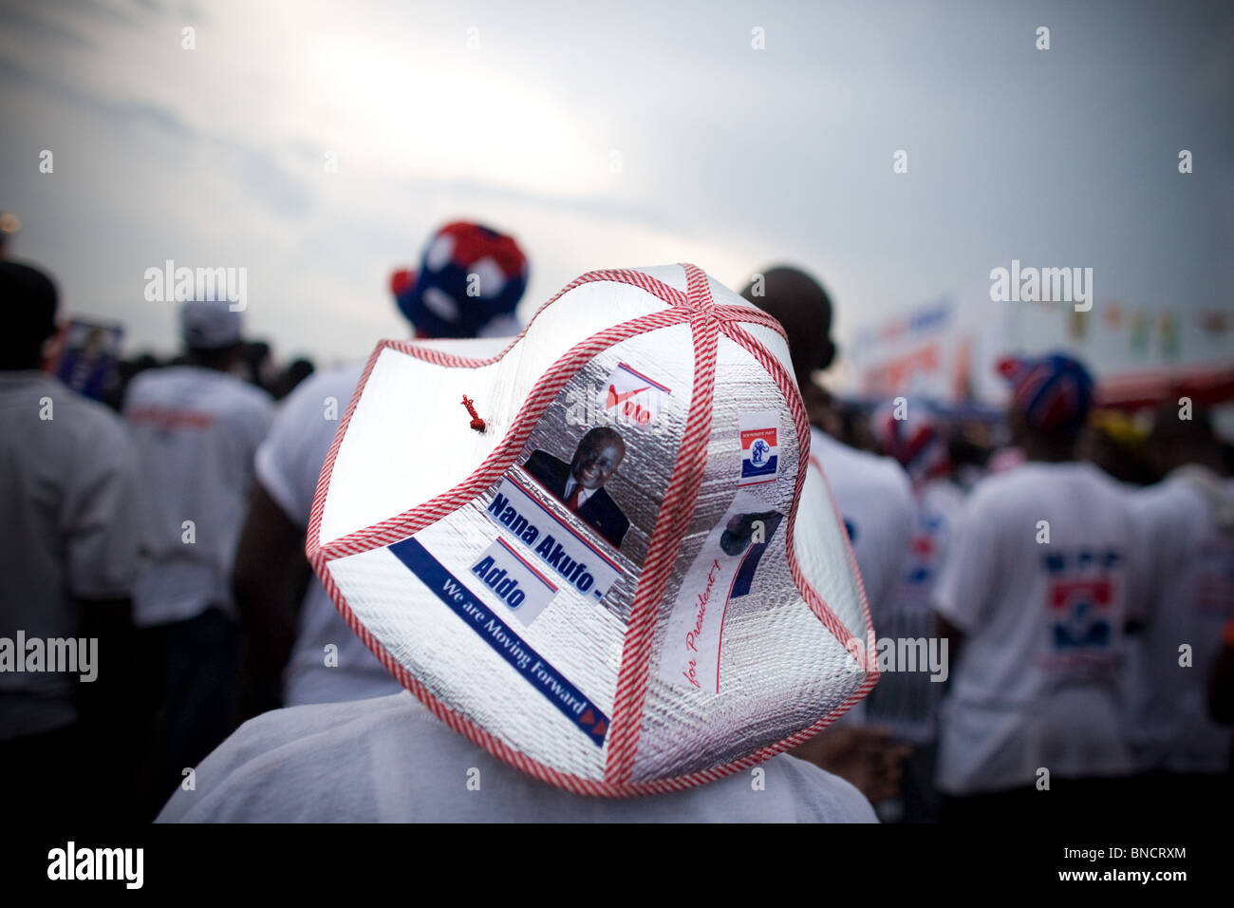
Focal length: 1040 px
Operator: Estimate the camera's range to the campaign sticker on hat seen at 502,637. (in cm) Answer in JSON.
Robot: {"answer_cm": 68.9}
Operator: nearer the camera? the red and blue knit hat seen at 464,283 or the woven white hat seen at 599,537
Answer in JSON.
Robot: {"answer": "woven white hat"}
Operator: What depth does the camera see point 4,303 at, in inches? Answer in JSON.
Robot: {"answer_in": 57.6}
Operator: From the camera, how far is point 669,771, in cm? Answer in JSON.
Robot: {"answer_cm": 68.6}
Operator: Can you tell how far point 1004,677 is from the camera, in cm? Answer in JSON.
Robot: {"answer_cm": 185.0}
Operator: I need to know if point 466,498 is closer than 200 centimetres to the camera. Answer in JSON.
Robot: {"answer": true}
